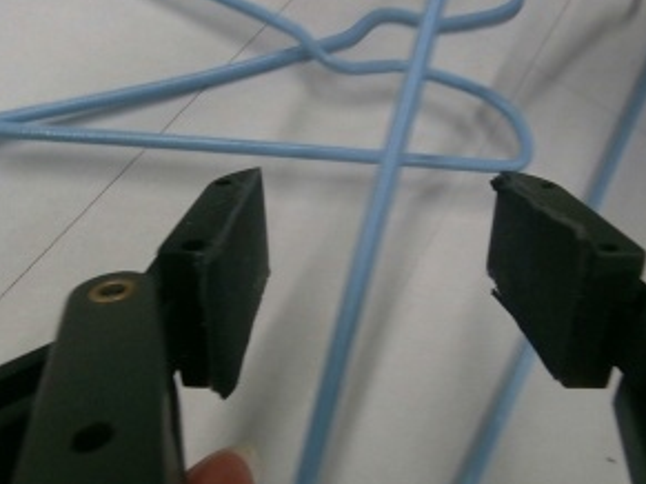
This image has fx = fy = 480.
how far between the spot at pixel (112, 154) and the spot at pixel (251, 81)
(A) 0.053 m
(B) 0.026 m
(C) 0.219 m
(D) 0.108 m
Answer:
A
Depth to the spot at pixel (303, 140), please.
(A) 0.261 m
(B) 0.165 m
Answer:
B
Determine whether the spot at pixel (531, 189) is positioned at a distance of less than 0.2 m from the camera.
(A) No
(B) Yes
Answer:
B
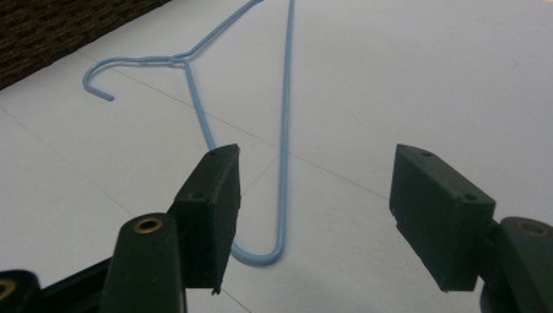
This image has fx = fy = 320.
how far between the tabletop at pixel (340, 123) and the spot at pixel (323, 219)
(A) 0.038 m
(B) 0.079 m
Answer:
B
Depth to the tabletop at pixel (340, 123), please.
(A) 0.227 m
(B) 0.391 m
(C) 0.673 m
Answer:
A
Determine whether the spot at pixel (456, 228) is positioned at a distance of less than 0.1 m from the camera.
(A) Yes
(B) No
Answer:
A
